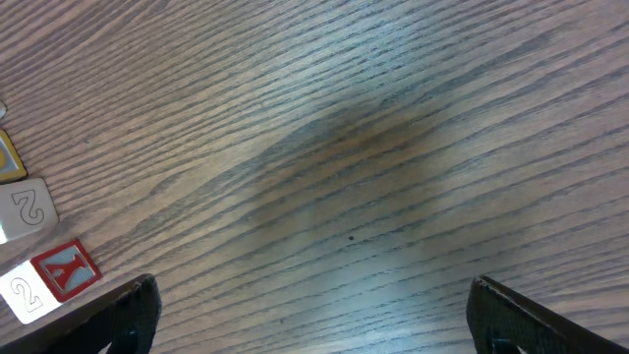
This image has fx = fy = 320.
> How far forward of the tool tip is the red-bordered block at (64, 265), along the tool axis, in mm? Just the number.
70
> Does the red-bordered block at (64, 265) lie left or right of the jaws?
left
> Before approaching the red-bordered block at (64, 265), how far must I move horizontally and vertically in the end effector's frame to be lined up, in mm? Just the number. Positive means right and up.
-142, -51
